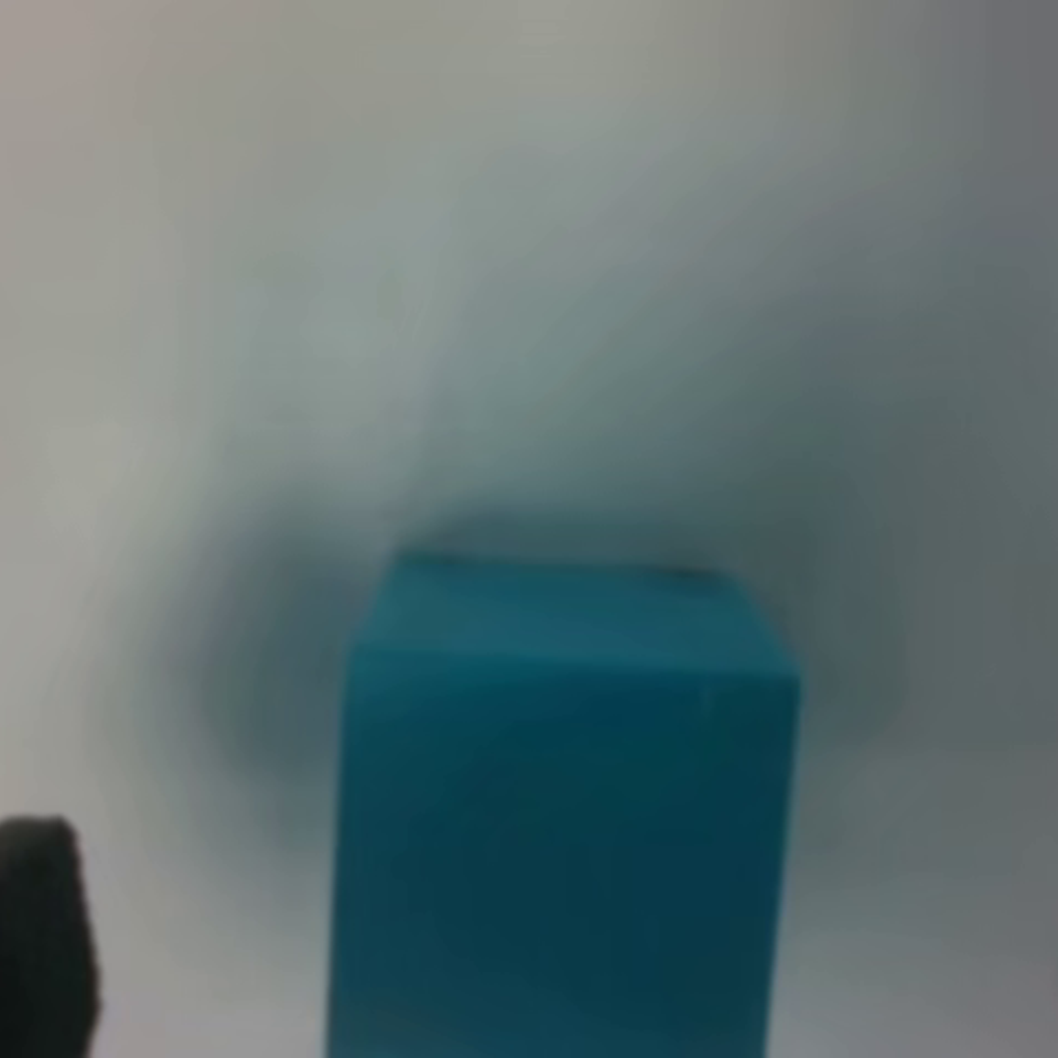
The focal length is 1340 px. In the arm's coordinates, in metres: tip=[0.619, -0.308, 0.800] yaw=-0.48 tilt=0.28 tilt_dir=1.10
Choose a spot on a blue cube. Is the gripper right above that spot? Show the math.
Blue cube: at (560, 818)
Going straight down, the gripper lands at: (550, 865)
Offset right in the image ≈ 0.000 m
Offset up in the image ≈ 0.006 m
Image right, in the arm's axes = (cos(yaw), sin(yaw)) = (cos(-0.48), sin(-0.48)) = (0.887, -0.462)
Image up, in the arm's axes = (-sin(yaw), cos(yaw)) = (0.462, 0.887)
Move = offset right × image right + offset up × image up = 0.000 × (0.887, -0.462) + 0.006 × (0.462, 0.887) = (0.003, 0.005) m
Goal = tip + move = (0.619, -0.308) + (0.003, 0.005) = (0.622, -0.303) m
Length of the move = √(0.003² + 0.005²) = 0.006 m
Lined up (within 0.02 m)? 0.006 < 0.02, so yes
